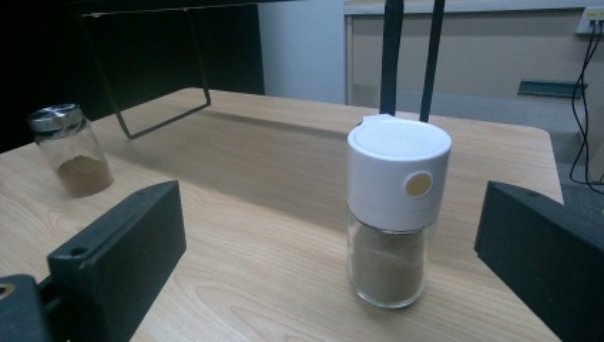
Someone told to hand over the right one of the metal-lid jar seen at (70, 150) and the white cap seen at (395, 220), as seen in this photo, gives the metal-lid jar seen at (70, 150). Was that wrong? yes
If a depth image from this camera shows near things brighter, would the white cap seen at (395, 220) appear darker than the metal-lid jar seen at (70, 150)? no
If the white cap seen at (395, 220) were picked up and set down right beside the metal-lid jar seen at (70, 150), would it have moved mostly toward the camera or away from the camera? away from the camera
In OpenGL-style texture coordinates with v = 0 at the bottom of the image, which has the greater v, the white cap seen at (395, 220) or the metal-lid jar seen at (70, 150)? the metal-lid jar
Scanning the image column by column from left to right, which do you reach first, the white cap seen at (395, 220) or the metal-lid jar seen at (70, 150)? the metal-lid jar
